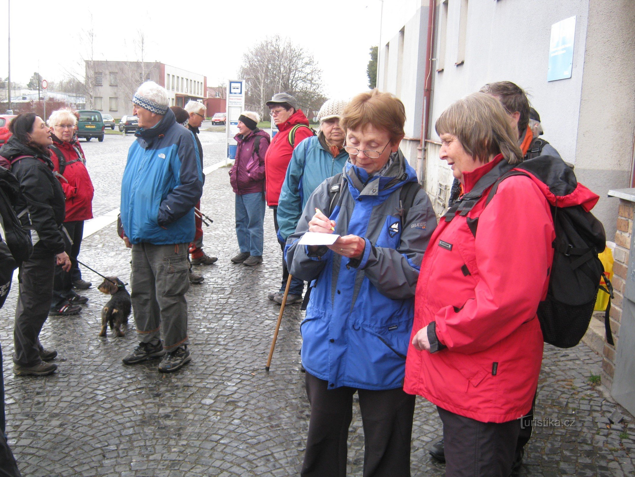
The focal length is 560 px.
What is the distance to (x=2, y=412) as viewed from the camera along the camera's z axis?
9.11 feet

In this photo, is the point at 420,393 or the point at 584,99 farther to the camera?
the point at 584,99

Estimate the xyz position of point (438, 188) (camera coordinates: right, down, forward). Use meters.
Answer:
(2.50, -1.03, 11.50)

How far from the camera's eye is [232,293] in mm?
6305

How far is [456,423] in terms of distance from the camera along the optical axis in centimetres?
203

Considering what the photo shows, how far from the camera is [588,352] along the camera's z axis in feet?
15.1

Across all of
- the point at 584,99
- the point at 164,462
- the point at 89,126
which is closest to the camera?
the point at 164,462

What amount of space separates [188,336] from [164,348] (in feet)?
1.58

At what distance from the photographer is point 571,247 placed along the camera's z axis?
79.9 inches

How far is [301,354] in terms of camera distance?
8.31 ft

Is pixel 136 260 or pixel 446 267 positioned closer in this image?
pixel 446 267

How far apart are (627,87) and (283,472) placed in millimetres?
4269

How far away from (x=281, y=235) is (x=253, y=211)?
8.32 feet

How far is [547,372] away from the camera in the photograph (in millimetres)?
4254

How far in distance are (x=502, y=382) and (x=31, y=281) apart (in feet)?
11.9

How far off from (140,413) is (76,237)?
9.50ft

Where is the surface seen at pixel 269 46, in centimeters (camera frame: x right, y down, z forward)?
(-406, -1614, 4706)

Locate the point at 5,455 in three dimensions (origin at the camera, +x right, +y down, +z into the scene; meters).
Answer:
(-1.35, 0.94, 2.42)

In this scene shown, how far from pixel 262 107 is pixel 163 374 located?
4526 cm

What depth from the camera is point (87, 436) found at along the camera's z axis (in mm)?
3367

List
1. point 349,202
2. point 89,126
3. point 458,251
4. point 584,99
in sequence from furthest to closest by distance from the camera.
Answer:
point 89,126
point 584,99
point 349,202
point 458,251

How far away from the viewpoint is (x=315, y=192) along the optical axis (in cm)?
255

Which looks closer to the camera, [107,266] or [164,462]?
[164,462]
